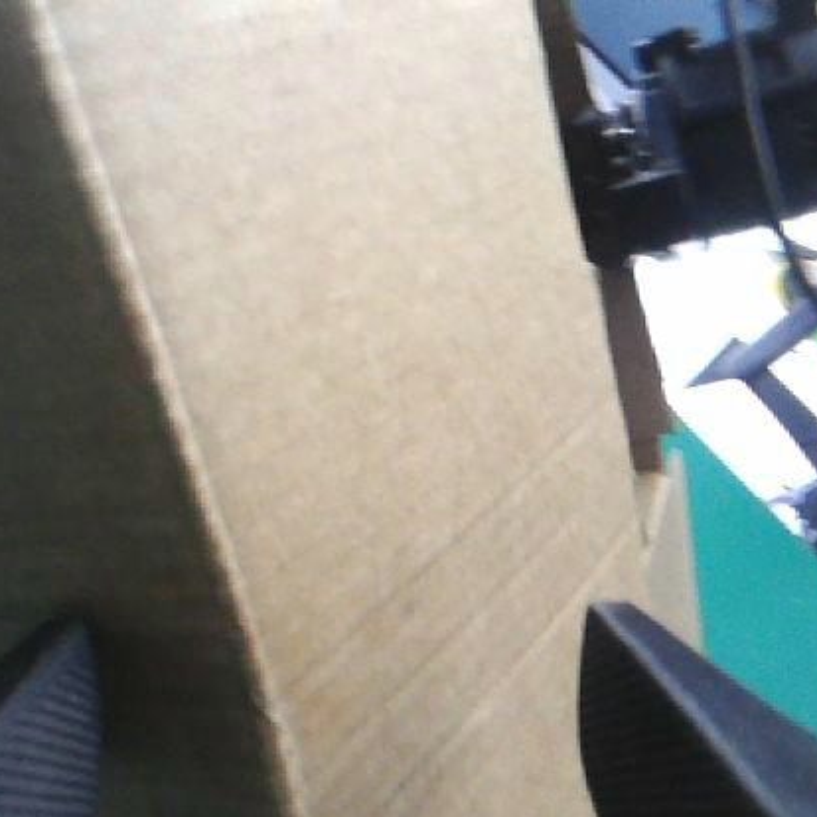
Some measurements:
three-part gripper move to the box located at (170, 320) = 0.018 metres to the left / 0.046 metres up / 0.000 metres forward
